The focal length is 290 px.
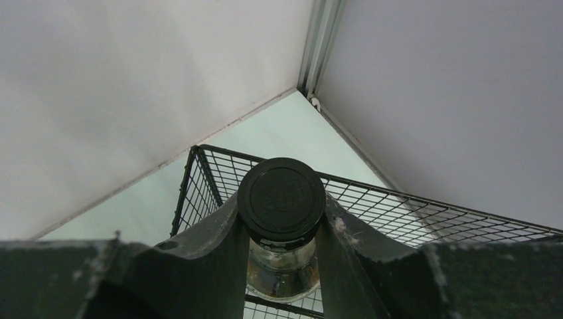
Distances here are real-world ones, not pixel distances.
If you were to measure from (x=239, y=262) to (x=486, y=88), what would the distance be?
0.32 m

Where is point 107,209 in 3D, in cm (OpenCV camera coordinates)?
(-24.6, 6.7, 39.5)

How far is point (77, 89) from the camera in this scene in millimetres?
258

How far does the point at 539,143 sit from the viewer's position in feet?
0.92

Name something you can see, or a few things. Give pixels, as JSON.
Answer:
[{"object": "glass jar", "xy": [281, 193]}]

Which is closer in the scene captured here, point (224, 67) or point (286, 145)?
point (224, 67)

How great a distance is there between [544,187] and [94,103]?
1.549 feet

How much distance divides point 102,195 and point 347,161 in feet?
1.20

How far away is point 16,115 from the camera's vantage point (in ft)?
0.79

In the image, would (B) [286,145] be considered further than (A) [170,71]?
Yes

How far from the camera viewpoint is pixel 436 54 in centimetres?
31.7

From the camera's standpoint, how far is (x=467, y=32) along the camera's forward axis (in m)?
0.28

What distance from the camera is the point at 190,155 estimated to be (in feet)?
0.61

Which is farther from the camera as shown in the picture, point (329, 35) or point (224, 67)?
point (329, 35)

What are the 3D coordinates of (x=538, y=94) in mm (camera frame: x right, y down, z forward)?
(234, -61, 259)

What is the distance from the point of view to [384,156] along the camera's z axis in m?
0.48

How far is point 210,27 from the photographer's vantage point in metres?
0.31

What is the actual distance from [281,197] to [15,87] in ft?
0.83
